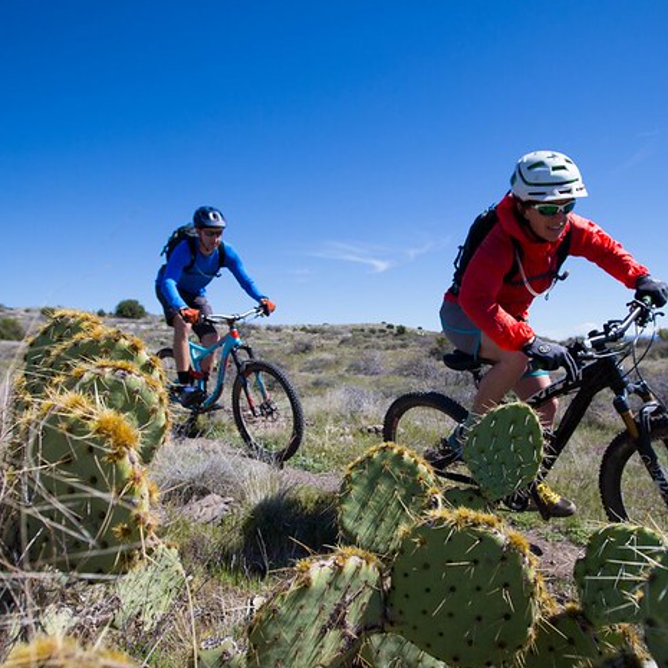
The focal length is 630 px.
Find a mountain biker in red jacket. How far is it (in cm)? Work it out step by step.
Position in the image: (529, 277)
Endpoints: (457, 450), (569, 160)
Span in pixels = √((569 - 457)² + (450 - 160)²) = 311 px
Physical span ≈ 113.3 cm
Distance from the camera = focal length × physical span / span in pixels = 630 × 113.3 / 311 = 229.5 cm
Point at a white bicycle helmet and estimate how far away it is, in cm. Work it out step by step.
Position in the image: (546, 178)
Endpoints: (512, 175), (582, 180)
Span in pixels = √((582 - 512)² + (180 - 175)²) = 70 px
Physical span ≈ 24.3 cm
Distance from the camera = focal length × physical span / span in pixels = 630 × 24.3 / 70 = 218.7 cm
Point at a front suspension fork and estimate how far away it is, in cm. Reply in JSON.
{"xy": [651, 457], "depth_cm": 201.5}
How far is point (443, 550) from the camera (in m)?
1.236
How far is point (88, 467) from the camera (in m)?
1.063
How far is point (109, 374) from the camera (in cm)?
137.3
